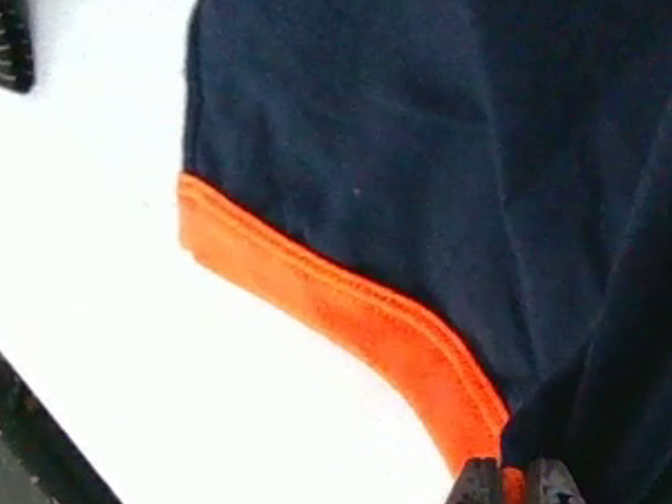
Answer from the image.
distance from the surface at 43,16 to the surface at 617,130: 0.213 metres
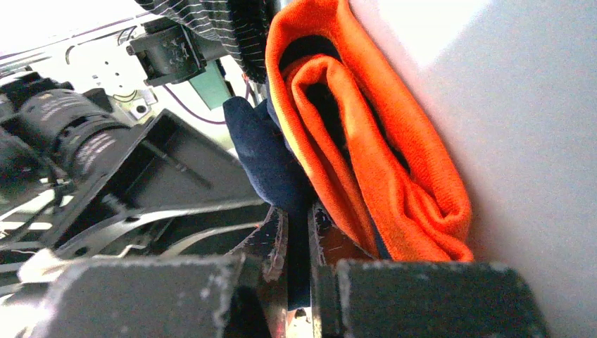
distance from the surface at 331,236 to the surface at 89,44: 0.830 metres
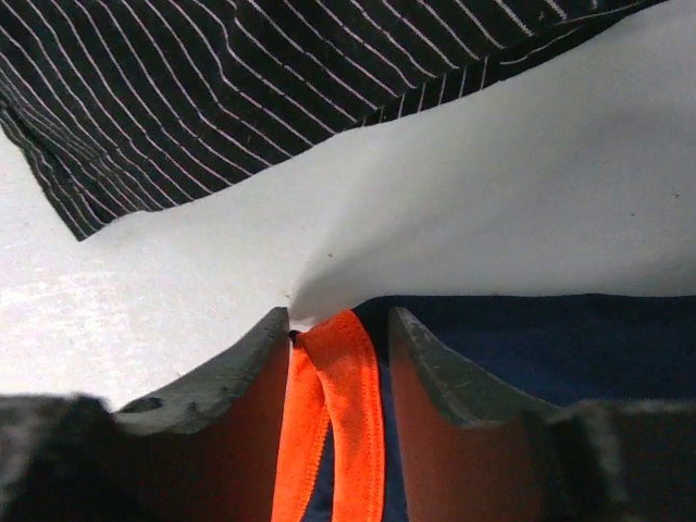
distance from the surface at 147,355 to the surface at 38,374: 0.044 metres
